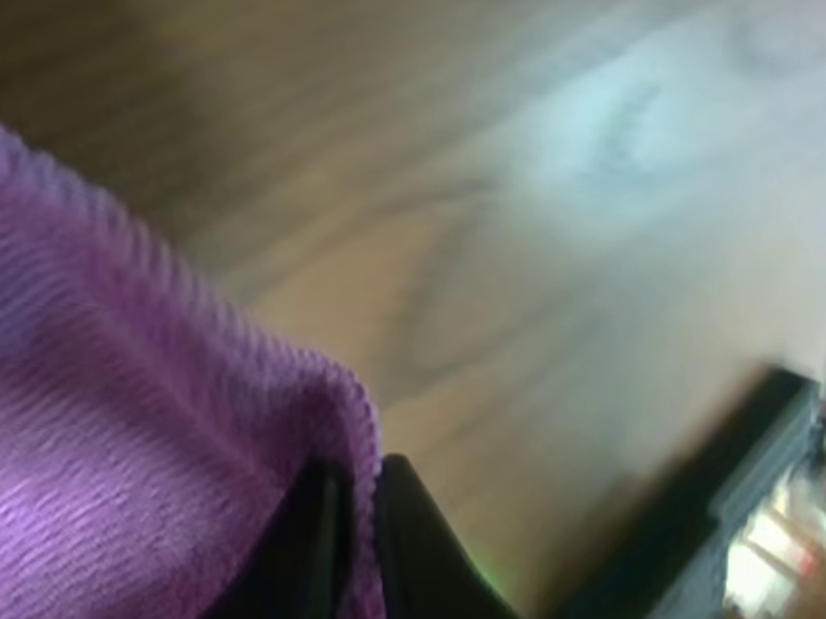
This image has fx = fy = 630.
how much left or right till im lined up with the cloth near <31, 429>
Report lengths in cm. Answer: About 5.3 cm to the left, I think.
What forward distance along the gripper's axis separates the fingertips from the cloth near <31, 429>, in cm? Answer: 1.2 cm ahead.
